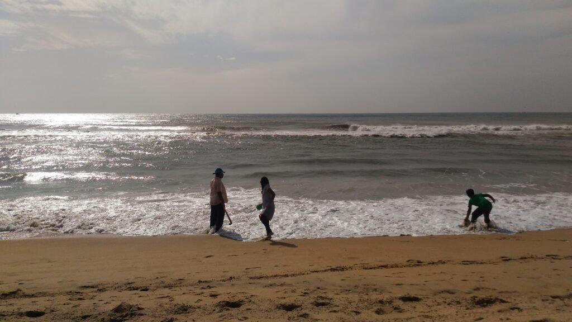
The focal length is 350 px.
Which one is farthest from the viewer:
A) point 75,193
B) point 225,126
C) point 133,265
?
point 225,126

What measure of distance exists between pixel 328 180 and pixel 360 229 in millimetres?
5447

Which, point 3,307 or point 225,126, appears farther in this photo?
point 225,126

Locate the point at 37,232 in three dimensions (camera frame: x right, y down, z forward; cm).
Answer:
(-531, 153, 746)

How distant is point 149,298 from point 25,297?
1538 millimetres

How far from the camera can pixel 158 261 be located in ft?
18.7

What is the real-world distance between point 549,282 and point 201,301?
4.43 meters

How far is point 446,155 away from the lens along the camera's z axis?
19297 millimetres

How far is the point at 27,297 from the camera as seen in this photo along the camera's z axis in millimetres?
4203

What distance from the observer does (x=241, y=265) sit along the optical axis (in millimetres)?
5434

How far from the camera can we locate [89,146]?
2456cm

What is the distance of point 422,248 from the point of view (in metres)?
6.32

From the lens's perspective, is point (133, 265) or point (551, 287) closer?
point (551, 287)

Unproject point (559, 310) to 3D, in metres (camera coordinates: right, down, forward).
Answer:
(2.94, 1.60, 3.76)

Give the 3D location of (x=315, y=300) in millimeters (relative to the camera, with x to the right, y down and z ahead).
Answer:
(332, 1579, 3965)

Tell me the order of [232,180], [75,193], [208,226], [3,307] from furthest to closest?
[232,180], [75,193], [208,226], [3,307]

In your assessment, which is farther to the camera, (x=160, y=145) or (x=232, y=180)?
(x=160, y=145)

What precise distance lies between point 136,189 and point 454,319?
10.4 m

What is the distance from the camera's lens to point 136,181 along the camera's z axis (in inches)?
506

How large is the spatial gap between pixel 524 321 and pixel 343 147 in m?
20.7

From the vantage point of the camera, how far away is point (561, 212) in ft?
28.7

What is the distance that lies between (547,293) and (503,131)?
38807 mm

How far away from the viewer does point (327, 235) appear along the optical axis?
24.0ft
